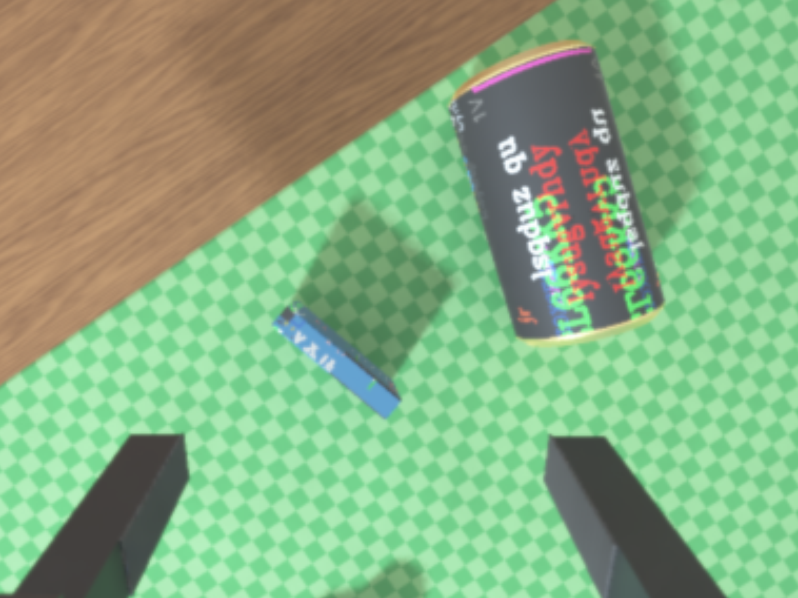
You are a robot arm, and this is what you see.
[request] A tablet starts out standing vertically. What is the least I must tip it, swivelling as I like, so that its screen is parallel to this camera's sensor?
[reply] 83°
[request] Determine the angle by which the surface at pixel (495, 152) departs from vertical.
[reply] 38°
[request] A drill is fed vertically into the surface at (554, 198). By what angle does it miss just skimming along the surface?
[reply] 70°
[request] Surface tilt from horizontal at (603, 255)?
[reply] 1°
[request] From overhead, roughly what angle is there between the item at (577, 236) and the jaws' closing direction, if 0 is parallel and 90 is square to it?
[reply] 73°
